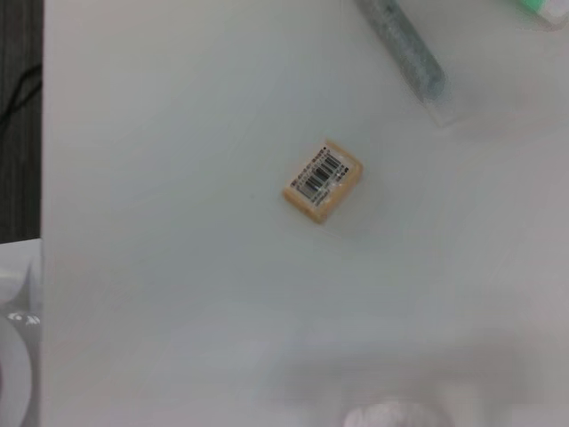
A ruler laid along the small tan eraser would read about 0.035 m.
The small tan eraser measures 0.023 m across.
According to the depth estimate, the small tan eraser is 0.244 m from the camera.
